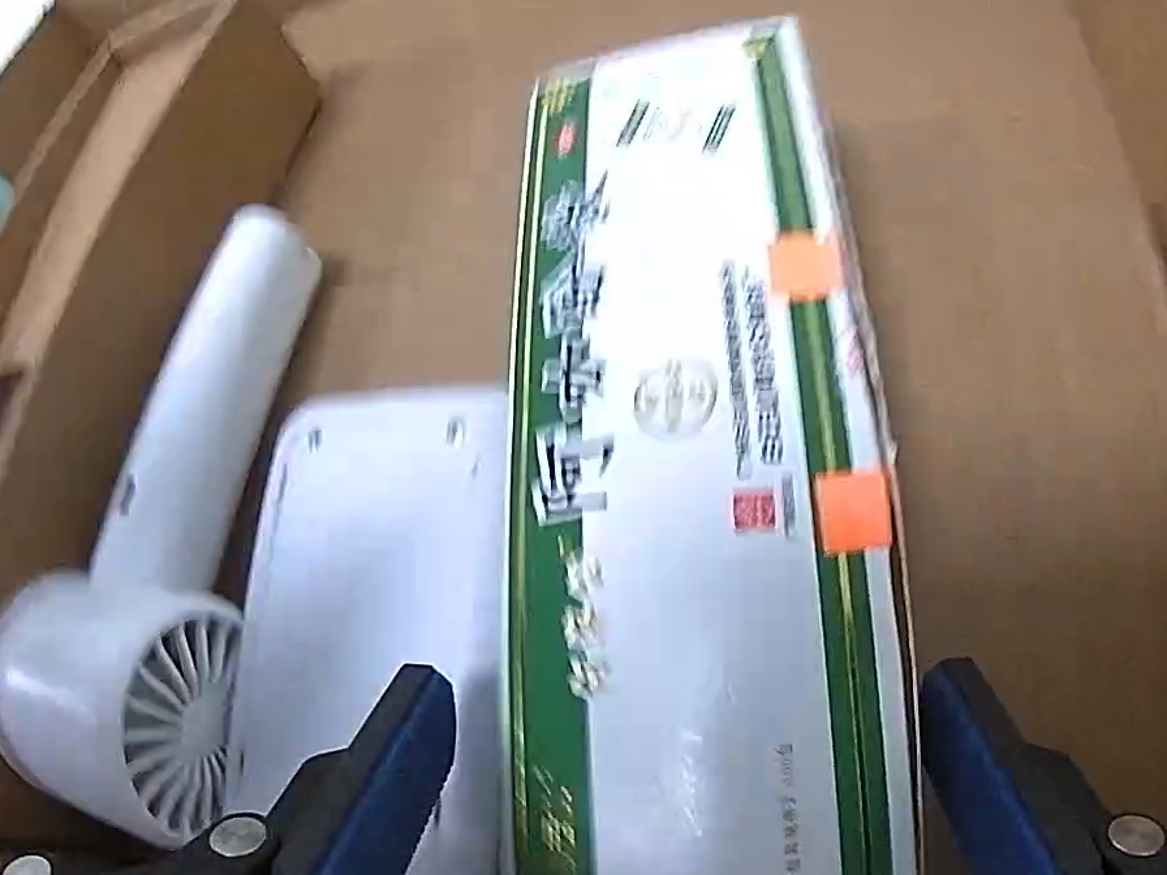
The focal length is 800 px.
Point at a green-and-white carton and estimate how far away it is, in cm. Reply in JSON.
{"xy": [714, 794], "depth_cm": 9.7}
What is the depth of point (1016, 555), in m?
0.14
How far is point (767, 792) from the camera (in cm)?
9.5
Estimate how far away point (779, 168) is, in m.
0.12
